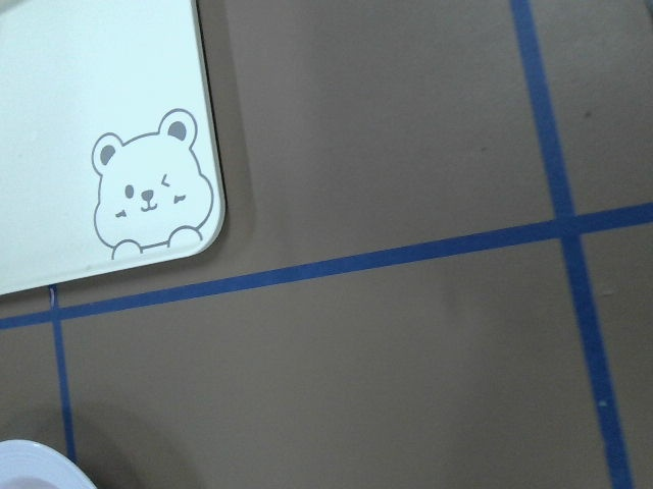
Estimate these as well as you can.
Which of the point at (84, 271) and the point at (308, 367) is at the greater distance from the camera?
The point at (84, 271).
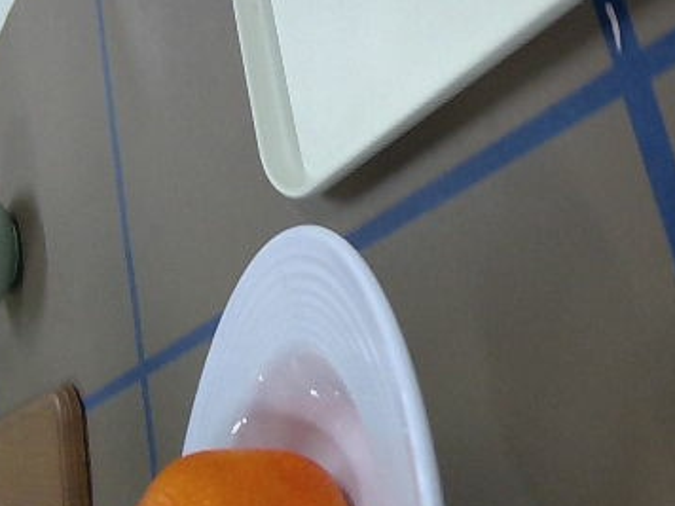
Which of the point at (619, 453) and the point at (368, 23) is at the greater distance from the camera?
The point at (368, 23).
